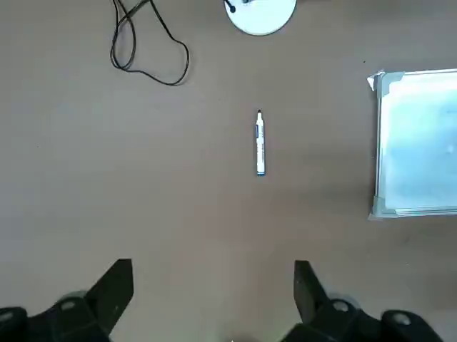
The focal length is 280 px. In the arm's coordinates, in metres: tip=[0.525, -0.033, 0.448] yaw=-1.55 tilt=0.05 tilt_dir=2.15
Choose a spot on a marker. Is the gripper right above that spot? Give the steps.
Marker: at (260, 144)
Spot straight below the gripper: (237, 167)
Offset right in the picture ≈ 0.047 m
Offset up in the picture ≈ 0.049 m
Picture right, in the arm's axes = (cos(yaw), sin(yaw)) = (cos(-1.55), sin(-1.55)) = (0.021, -1.000)
Picture up, in the arm's axes = (-sin(yaw), cos(yaw)) = (1.000, 0.021)
Move = offset right × picture right + offset up × picture up = 0.047 × (0.021, -1.000) + 0.049 × (1.000, 0.021) = (0.050, -0.046) m
Target = tip + move = (0.525, -0.033) + (0.050, -0.046) = (0.575, -0.079) m
Distance to move = √(0.050² + (-0.046)²) = 0.068 m
Lined up (within 0.02 m)? 0.068 ≥ 0.02, so no
